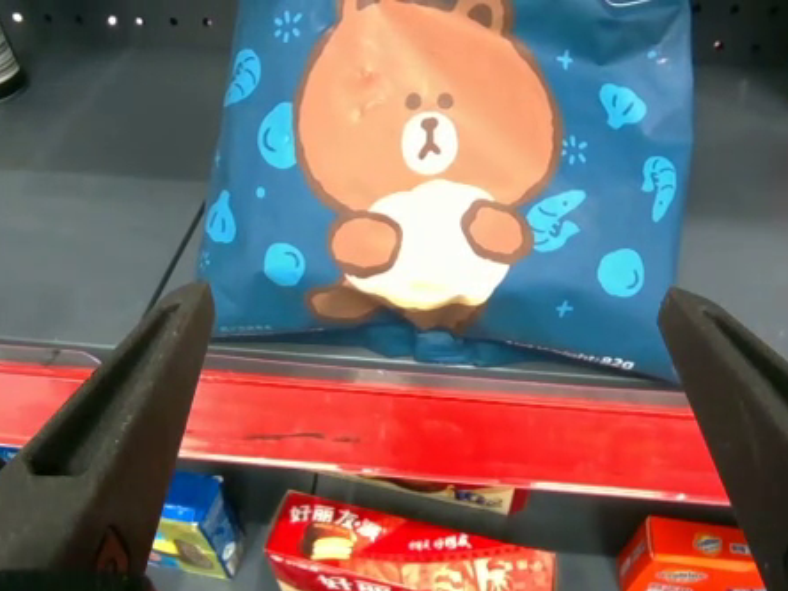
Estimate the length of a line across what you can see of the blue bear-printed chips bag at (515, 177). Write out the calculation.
Real size: about 16.4 cm
Edge pixels: (216, 156), (681, 189)
Size in pixels = sqrt((681 - 216)^2 + (189 - 156)^2) = 466 px
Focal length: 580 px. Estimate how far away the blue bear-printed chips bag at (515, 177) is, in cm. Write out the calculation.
Depth = focal length * real size / size in pixels = 580 * 16.4 / 466 = 20.4 cm
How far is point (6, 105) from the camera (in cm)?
38.2
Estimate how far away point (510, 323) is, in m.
0.20
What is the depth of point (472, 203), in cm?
19.0
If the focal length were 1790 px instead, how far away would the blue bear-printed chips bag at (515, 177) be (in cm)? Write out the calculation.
Depth = focal length * real size / size in pixels = 1790 * 16.4 / 466 = 63.0 cm
